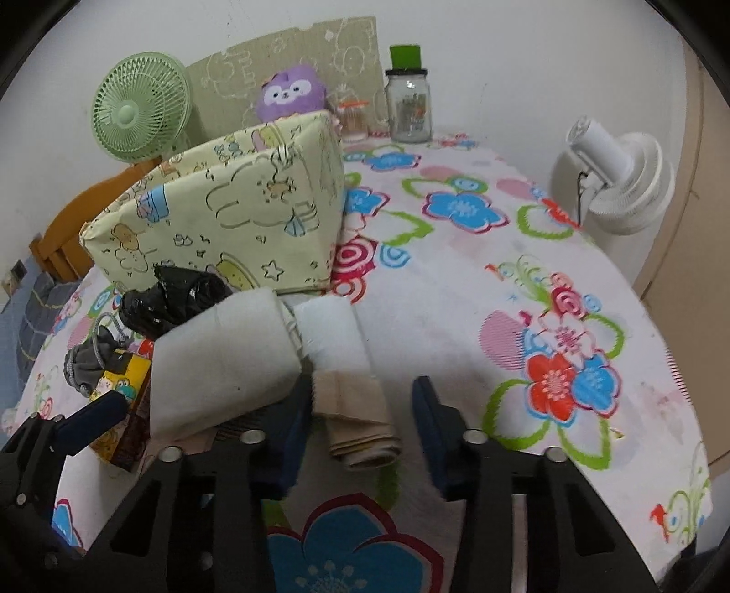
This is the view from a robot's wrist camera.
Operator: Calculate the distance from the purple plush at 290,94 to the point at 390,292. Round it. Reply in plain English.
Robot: Roughly 46 cm.
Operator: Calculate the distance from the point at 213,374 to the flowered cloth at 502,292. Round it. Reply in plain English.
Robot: Roughly 17 cm.
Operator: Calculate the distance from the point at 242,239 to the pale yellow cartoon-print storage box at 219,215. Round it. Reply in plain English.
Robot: Roughly 2 cm.
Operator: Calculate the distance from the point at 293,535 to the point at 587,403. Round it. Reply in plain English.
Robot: Roughly 16 cm.
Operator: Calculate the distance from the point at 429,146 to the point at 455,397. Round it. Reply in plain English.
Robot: Roughly 43 cm.
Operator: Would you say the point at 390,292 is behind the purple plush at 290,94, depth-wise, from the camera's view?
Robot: No.
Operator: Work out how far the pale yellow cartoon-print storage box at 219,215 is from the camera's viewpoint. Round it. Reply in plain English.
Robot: I'd say 14 cm.
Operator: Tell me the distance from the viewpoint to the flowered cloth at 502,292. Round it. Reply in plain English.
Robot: That's 17 cm.
